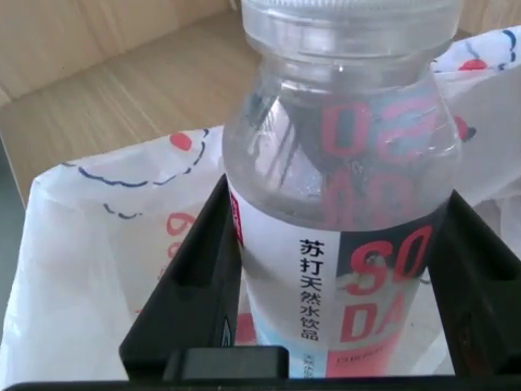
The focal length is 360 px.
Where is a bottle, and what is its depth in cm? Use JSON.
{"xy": [343, 140], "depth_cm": 7.2}
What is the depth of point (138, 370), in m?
0.067
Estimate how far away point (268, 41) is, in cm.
7.1
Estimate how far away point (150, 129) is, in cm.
34.2
